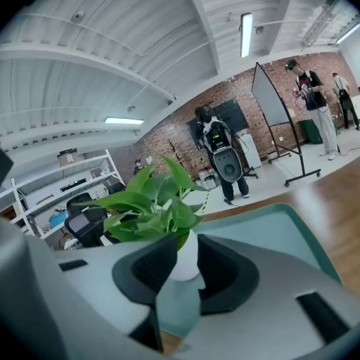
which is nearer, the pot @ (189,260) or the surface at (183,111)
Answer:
pot @ (189,260)
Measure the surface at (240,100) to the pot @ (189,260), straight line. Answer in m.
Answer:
3.41
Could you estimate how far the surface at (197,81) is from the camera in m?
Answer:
2.42
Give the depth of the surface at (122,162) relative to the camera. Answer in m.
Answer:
4.74
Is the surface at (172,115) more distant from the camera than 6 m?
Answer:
nope
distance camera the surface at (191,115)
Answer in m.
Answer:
2.86
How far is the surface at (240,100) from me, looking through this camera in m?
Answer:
2.17
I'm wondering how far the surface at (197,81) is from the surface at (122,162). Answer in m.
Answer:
4.46
